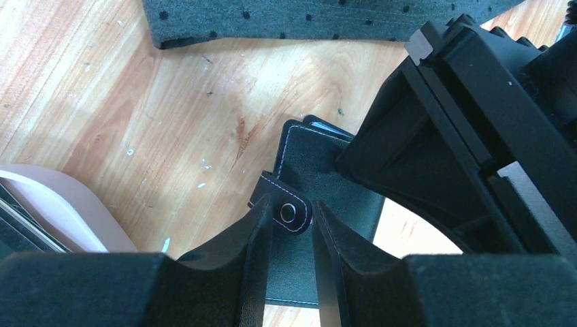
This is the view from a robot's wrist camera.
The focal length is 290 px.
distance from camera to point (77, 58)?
About 0.142 m.

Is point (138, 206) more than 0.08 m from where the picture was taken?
yes

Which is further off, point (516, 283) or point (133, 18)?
Point (133, 18) sits farther back.

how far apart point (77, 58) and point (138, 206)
Roughly 0.079 m.

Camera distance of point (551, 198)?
Depth: 0.070 m.

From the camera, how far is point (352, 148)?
Its depth is about 0.156 m.

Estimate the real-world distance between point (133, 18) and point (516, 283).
Roughly 0.182 m.

